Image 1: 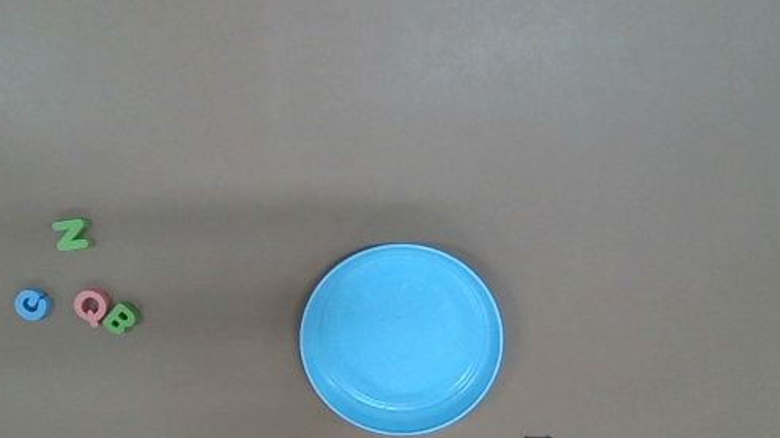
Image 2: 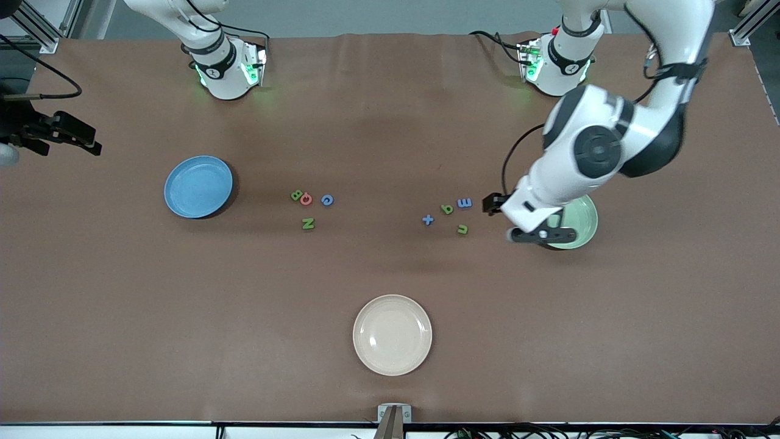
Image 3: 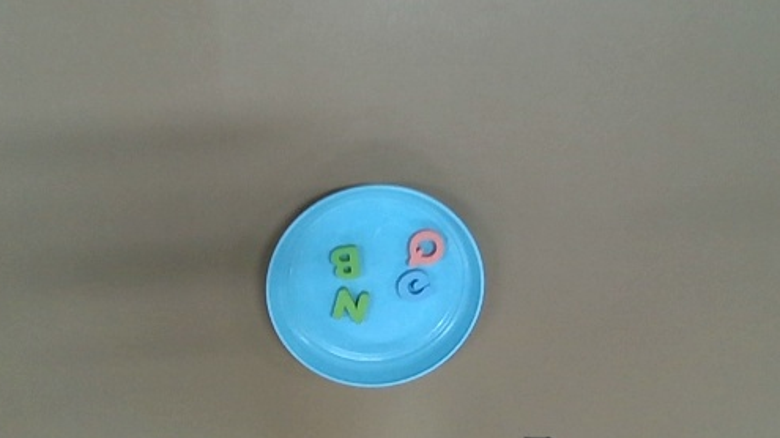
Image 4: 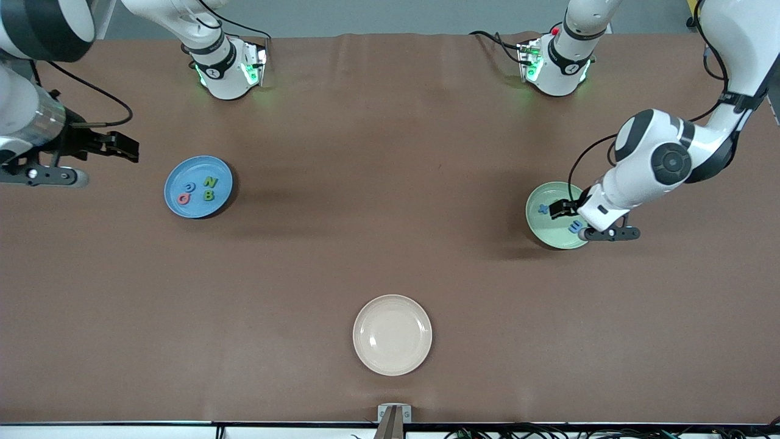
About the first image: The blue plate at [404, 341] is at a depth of 61.6 cm.
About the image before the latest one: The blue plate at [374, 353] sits 59.2 cm from the camera.
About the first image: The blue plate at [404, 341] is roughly 19.9 cm across.
